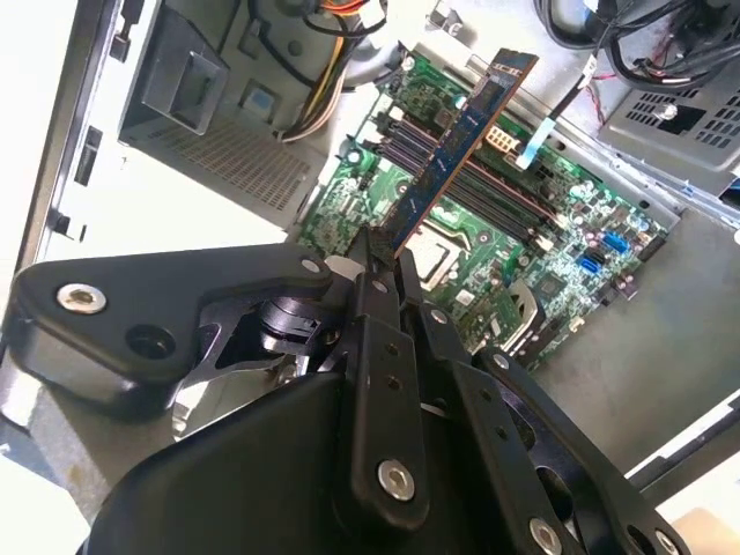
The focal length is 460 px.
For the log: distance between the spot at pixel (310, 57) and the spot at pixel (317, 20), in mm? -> 23 mm.
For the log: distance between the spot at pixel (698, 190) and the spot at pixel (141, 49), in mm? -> 252 mm.
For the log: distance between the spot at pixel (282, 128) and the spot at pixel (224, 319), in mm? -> 271 mm.
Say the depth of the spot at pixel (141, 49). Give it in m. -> 0.169 m.
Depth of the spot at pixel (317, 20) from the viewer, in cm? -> 30.2 cm.
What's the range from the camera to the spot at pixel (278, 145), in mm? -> 307 mm.
